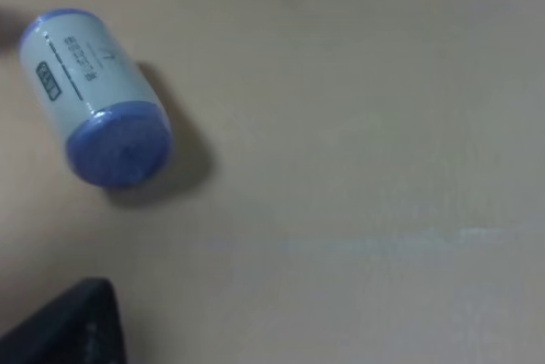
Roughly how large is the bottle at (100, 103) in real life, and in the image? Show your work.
True size ≈ 12.6 cm
Edges: (56, 10), (138, 183)
Size in pixels = √((138 − 56)² + (183 − 10)²) = 191 px
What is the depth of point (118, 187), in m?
0.438
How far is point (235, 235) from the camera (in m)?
0.421
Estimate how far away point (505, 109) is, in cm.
48.3
